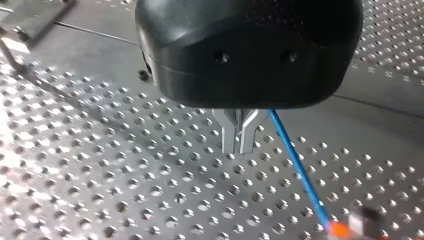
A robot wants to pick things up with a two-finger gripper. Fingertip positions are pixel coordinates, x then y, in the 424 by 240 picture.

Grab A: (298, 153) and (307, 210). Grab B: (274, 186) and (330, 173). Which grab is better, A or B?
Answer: B

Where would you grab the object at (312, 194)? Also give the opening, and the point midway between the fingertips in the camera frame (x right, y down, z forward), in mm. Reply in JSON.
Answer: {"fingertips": [[286, 184], [317, 172]], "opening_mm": 31, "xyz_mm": [74, 44, 258]}

